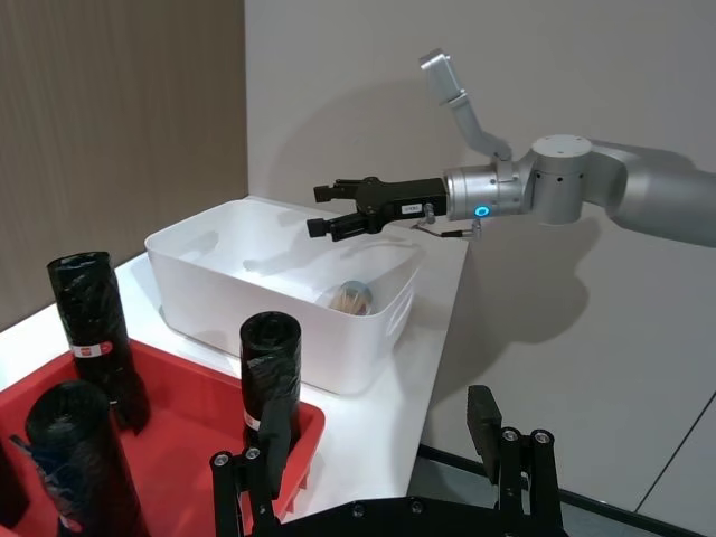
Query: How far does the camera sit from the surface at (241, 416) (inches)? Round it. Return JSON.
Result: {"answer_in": 15}
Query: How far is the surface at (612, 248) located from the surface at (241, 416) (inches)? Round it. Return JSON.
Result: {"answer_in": 29}
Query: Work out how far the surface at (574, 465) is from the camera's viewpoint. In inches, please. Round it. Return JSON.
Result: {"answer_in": 41}
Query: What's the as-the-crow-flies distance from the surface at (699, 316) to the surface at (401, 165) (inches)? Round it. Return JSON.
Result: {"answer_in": 25}
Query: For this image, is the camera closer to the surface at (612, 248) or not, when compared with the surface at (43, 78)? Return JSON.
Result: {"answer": false}
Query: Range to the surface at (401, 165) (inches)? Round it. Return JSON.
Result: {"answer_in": 33}
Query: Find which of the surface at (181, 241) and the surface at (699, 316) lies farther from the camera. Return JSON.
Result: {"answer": "surface at (699, 316)"}
